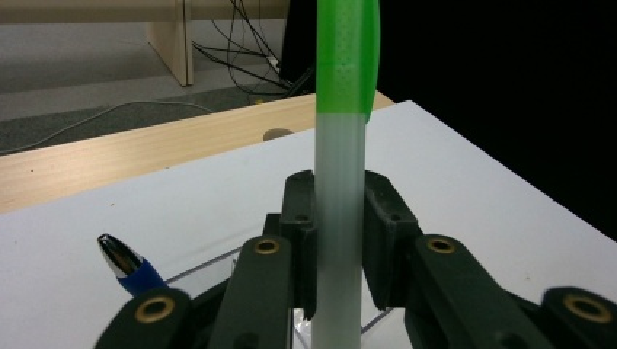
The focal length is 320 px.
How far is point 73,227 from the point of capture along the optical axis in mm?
246

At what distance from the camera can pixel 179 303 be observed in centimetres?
5.7

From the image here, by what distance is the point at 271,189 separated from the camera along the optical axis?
1.052 feet

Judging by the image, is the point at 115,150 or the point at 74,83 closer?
the point at 115,150

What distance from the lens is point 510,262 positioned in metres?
0.314

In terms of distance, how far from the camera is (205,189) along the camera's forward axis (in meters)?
0.303

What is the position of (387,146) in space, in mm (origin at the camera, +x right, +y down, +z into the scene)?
(105, -38, 416)

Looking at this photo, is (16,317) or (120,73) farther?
(120,73)

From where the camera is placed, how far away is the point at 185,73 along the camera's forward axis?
1517 mm

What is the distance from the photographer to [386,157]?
0.398m

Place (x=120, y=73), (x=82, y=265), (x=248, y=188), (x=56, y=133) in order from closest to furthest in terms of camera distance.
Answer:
(x=82, y=265)
(x=248, y=188)
(x=56, y=133)
(x=120, y=73)

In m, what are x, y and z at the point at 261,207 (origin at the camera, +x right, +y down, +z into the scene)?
(-0.045, 0.031, 0.301)

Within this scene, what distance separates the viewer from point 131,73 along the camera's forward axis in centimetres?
157.0

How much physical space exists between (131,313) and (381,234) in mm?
55

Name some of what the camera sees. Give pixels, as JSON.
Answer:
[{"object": "marker", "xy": [339, 181]}]

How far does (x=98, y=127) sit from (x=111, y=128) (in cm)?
5.0

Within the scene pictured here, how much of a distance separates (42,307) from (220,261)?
0.375ft

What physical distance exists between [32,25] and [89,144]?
6.541ft
